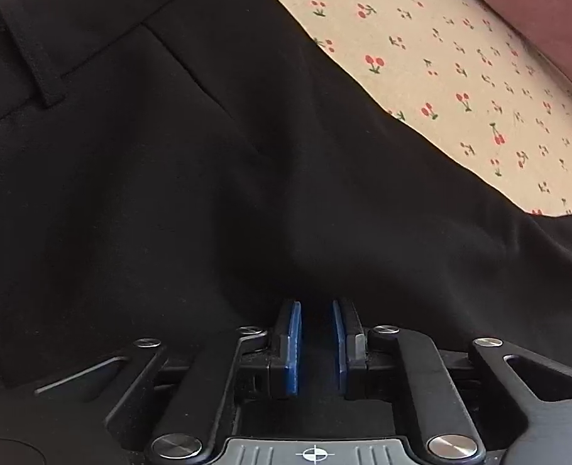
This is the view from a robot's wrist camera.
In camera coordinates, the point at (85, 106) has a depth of 14.2 cm.
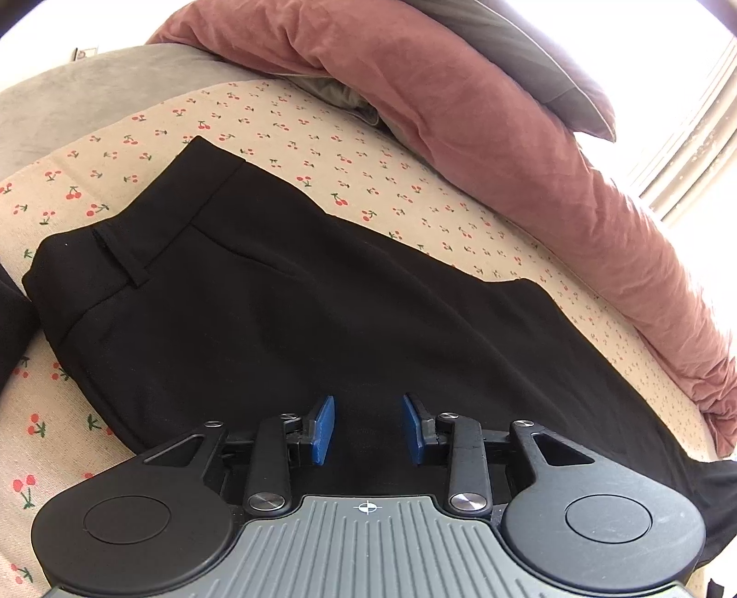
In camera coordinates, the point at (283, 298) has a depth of 18.9 cm.
